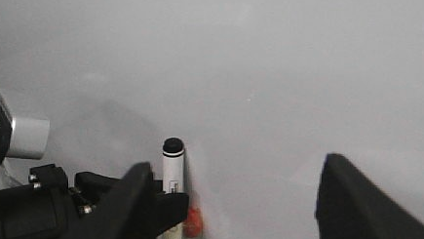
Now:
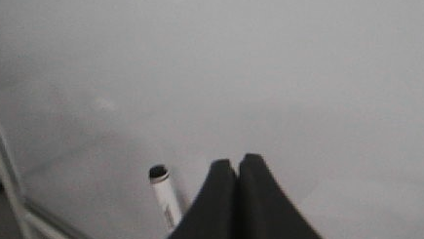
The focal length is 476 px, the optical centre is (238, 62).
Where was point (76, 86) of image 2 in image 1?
[61, 59]
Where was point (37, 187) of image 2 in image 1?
[24, 165]
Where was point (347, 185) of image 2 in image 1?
hidden
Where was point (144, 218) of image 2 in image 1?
hidden
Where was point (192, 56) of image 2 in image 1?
[186, 23]
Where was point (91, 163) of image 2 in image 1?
[79, 139]
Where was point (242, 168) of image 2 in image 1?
on the gripper
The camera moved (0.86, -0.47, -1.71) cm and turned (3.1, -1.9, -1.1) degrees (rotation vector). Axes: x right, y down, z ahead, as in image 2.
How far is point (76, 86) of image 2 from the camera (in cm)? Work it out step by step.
Match in image 1: (61, 59)
Lens distortion: small
Without the rotation = (61, 59) rotated by (-3.1, 1.9, 1.1) degrees = (78, 81)
Shift in y = 81 - 86 = -5 px, too small to triangulate
Estimated depth ≈ 47.4 cm
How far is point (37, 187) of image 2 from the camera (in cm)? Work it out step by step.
Match in image 1: (24, 165)
Lens distortion: small
Without the rotation = (24, 165) rotated by (-3.1, 1.9, 1.1) degrees = (38, 187)
Shift in x = 38 - 37 = 1 px, too small to triangulate
Estimated depth ≈ 70.8 cm
